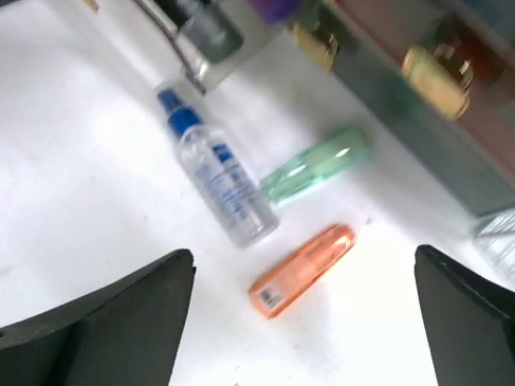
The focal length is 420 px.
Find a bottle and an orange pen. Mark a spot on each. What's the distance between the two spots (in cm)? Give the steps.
Bottle: at (239, 206), depth: about 27.7 cm
Orange pen: at (289, 278), depth: about 28.6 cm
Gap across the image: about 5.9 cm
Depth gap = 28.6 - 27.7 = 0.9 cm
Straight-line distance = sqrt(gap across the image^2 + depth gap^2) = sqrt(5.9^2 + 0.9^2) = 6.0 cm
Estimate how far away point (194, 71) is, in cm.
22.5
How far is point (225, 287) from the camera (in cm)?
29.6
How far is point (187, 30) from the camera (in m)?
0.22
